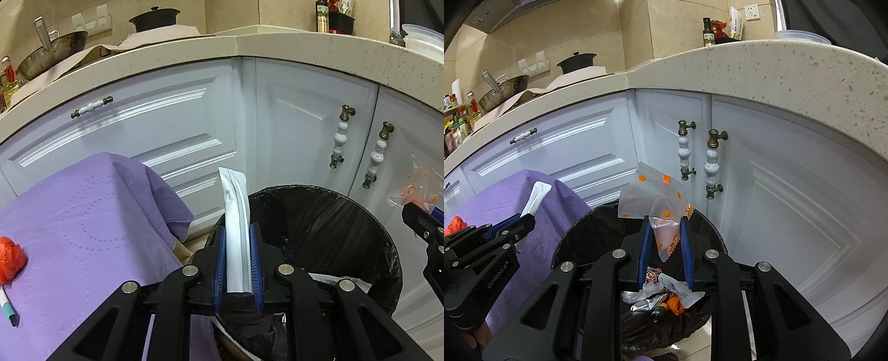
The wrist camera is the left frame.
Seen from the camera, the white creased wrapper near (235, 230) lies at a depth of 12.1 centimeters.
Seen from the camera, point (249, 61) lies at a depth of 47.0 centimeters.
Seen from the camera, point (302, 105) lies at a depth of 37.0 centimeters.
